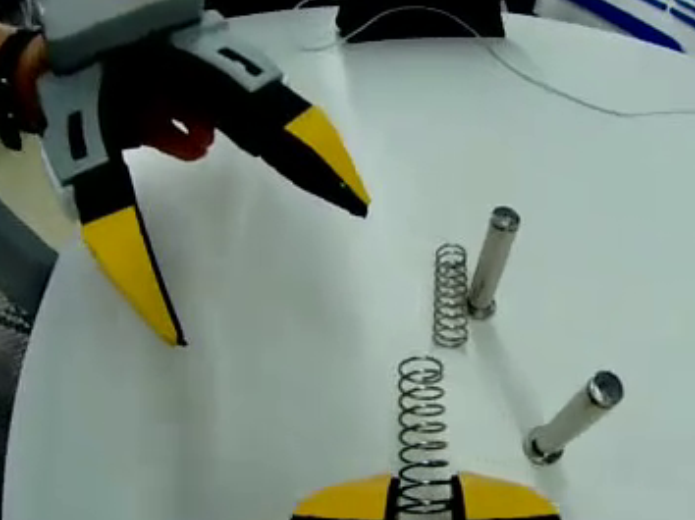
If you measured straight from pixel x=521, y=283 to pixel x=505, y=413 with a ruler, what would you get?
The actual distance between pixel x=521, y=283 and pixel x=505, y=413 is close to 7 cm.

Give me the range from the camera to the spring located at x=423, y=426.
Judging by eye, the spring located at x=423, y=426 is 15 cm from the camera.

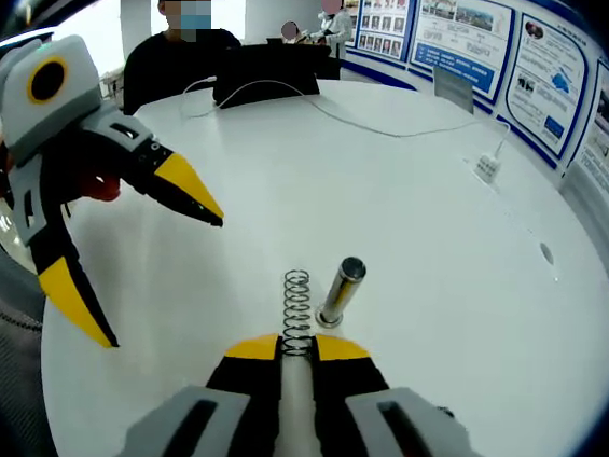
If you measured straight from the pin located at x=342, y=289 to pixel x=289, y=264 with a ruler, what would you get?
The actual distance between the pin located at x=342, y=289 and pixel x=289, y=264 is close to 7 cm.

Give me the range from the camera to the table located at x=207, y=199.
Judging by eye, the table located at x=207, y=199 is 11 cm from the camera.

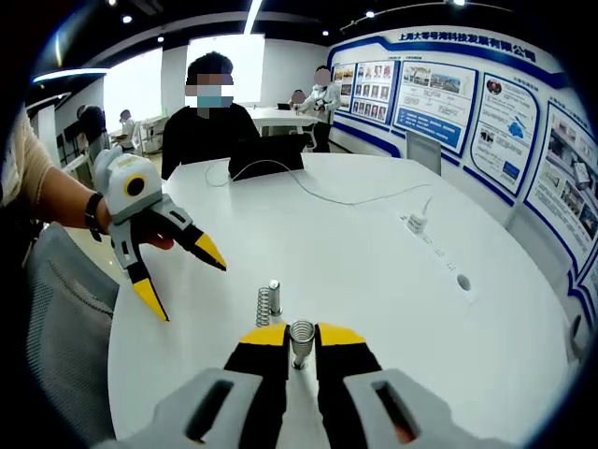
If you measured straight from pixel x=334, y=81 to the spring located at x=301, y=335 with a ruler, what would you get?
The actual distance between pixel x=334, y=81 and the spring located at x=301, y=335 is close to 470 cm.

Give me the range from the camera to pixel x=303, y=286.
Judging by eye, pixel x=303, y=286 is 26 cm from the camera.

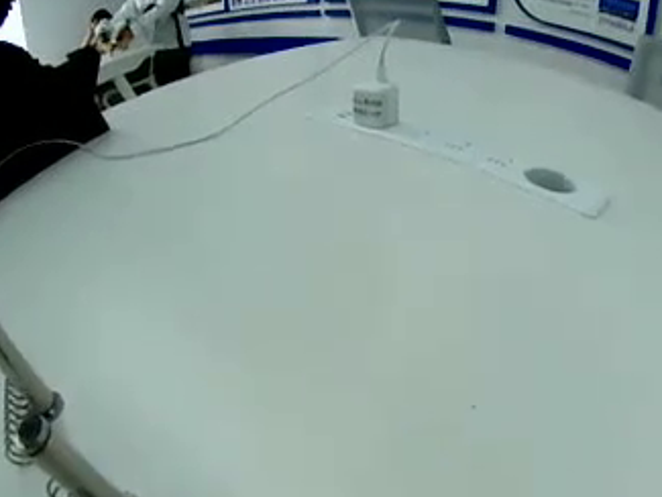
If you measured straight from pixel x=597, y=414 to pixel x=43, y=178 with a ruler, what would you get?
The actual distance between pixel x=597, y=414 and pixel x=43, y=178 is close to 56 cm.

Give me the range from the camera to pixel x=43, y=178.
Judging by eye, pixel x=43, y=178 is 43 cm from the camera.

